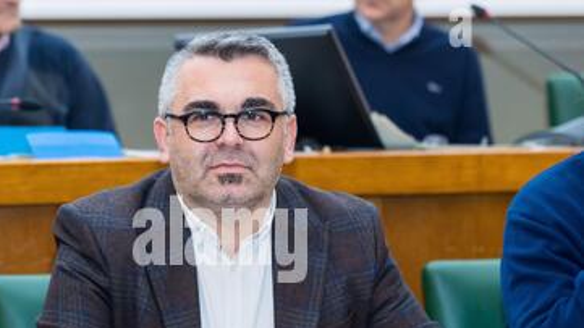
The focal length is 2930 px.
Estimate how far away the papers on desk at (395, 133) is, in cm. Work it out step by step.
Opposite edges: (371, 112), (416, 147)
Actual size ≈ 15.5 cm
Apparent size = √((416 − 371)² + (147 − 112)²) = 57 px
Distance from the camera = focal length × actual size ÷ apparent size = 2930 × 15.5 ÷ 57 = 796.8 cm
